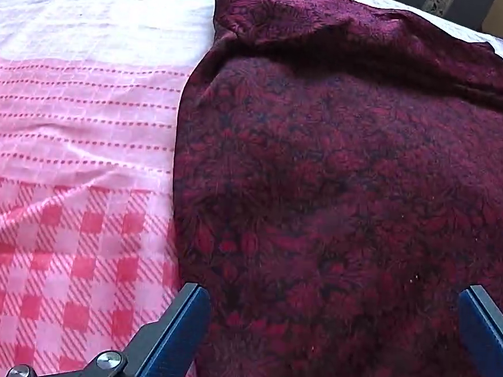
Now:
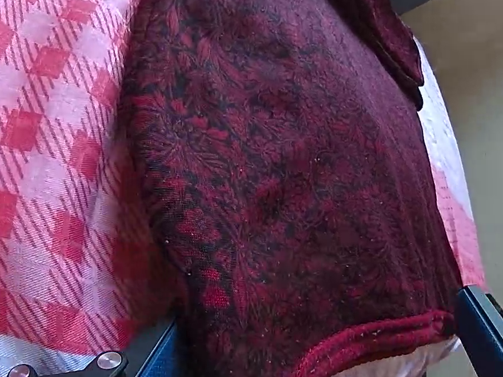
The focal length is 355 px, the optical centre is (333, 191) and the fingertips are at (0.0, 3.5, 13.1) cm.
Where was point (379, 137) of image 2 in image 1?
[488, 203]
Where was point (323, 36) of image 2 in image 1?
[382, 134]
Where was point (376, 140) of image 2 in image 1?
[484, 210]
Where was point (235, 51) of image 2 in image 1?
[287, 218]
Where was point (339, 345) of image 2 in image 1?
out of view
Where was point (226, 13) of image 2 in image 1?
[259, 192]
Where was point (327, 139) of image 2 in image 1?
[421, 248]
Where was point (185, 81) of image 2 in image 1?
[235, 292]
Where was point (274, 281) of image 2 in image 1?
out of view
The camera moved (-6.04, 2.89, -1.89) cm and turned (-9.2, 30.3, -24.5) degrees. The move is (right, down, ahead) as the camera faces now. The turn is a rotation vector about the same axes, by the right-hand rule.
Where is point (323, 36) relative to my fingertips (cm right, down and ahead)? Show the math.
Same point in image 1: (382, 134)
Lens distortion: noticeable, but triangulation still works here
Corrected for the turn = (382, 134) rotated by (9.2, -30.3, 24.5) degrees = (226, 55)
Disparity in x = 226 − 323 = -97 px
Pixels from centre = 226 − 333 = -107 px
Depth = (focal length × move right − pixels from centre × move ahead) / disparity = (355 × (-6.04) − (-107) × (-1.89)) / (-97) = (-2144.2 − 202.23) / (-97) = -2346.43 / (-97) = 24.2 cm
Right of the camera ≈ -0.7 cm
Down from the camera ≈ -11.4 cm
From the fingertips = (right, down, depth) − fingertips = (-0.7, -11.4, 24.2) − (0.0, 3.5, 13.1) = (-0.7, -14.9, 11.1) cm
Is that point where the fingertips would close? no
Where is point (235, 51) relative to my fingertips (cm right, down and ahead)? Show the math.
Same point in image 1: (287, 218)
Lens distortion: noticeable, but triangulation still works here
Corrected for the turn = (287, 218) rotated by (9.2, -30.3, 24.5) degrees = (69, 86)
Disparity in x = 69 − 235 = -166 px
Pixels from centre = 69 − 333 = -264 px
Depth = (focal length × move right − pixels from centre × move ahead) / disparity = (355 × (-6.04) − (-264) × (-1.89)) / (-166) = (-2144.2 − 498.96) / (-166) = -2643.16 / (-166) = 15.9 cm
Right of the camera ≈ -4.8 cm
Down from the camera ≈ -6.9 cm
From the fingertips = (right, down, depth) − fingertips = (-4.8, -6.9, 15.9) − (0.0, 3.5, 13.1) = (-4.8, -10.4, 2.8) cm
Is that point where the fingertips would close? no
